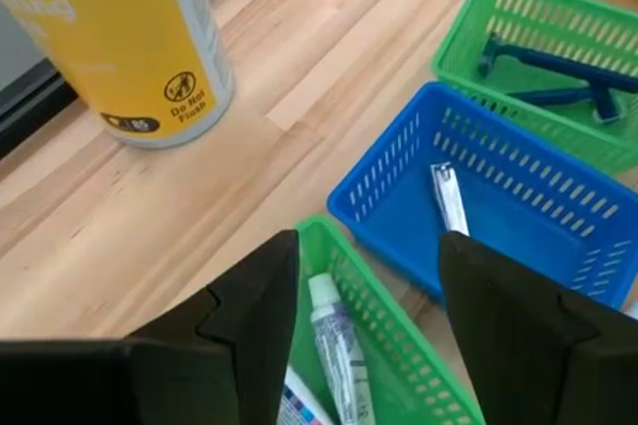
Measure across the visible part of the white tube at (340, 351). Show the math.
Actual span ~ 2.1 cm
Edges: (321, 358), (358, 345)
Span in pixels = sqrt((358 - 321)**2 + (358 - 345)**2) = 39 px
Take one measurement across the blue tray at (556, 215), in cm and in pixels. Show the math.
Actual span ~ 15.3 cm
Edges: (367, 151), (626, 296)
Span in pixels = sqrt((626 - 367)**2 + (296 - 151)**2) = 297 px
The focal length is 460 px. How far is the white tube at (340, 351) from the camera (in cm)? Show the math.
Depth = focal length * actual span / span in pixels = 460 * 2.1 / 39 = 24.8 cm
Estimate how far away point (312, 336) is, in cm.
27.3
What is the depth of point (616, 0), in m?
0.398
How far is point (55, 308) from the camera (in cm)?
28.9
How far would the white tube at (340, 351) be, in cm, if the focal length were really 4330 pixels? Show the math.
Depth = focal length * actual span / span in pixels = 4330 * 2.1 / 39 = 233.2 cm
